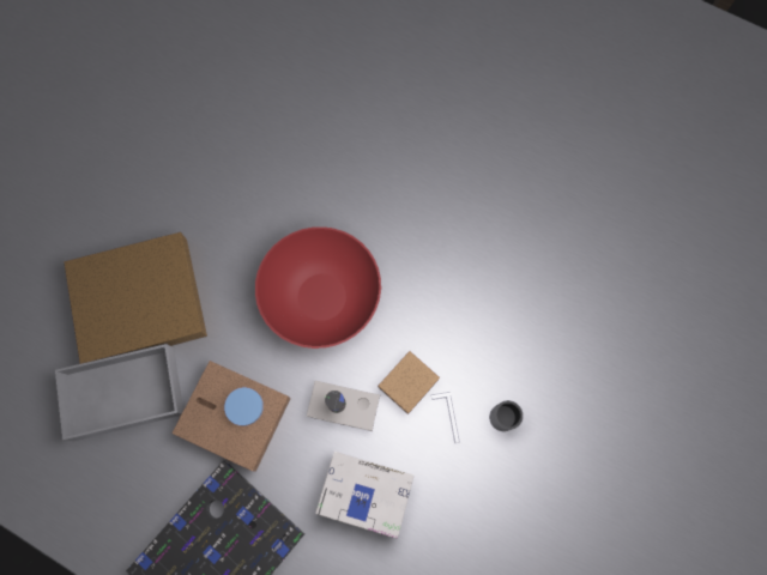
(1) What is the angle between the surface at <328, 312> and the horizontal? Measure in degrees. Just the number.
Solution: 1
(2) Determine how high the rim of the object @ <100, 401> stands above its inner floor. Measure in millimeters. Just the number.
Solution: 29
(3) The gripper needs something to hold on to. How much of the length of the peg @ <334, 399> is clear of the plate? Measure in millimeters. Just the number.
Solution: 50
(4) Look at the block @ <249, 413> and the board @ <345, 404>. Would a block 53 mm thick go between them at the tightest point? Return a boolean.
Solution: False
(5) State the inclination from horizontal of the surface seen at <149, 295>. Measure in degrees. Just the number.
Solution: 0
